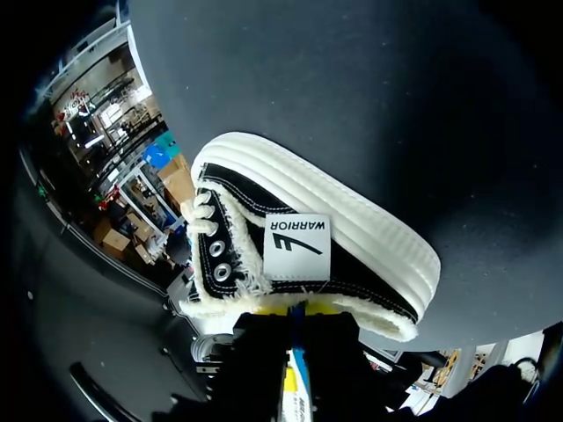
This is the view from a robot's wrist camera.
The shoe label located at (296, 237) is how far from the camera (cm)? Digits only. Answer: 9.6
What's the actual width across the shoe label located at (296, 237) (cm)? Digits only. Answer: 3.5
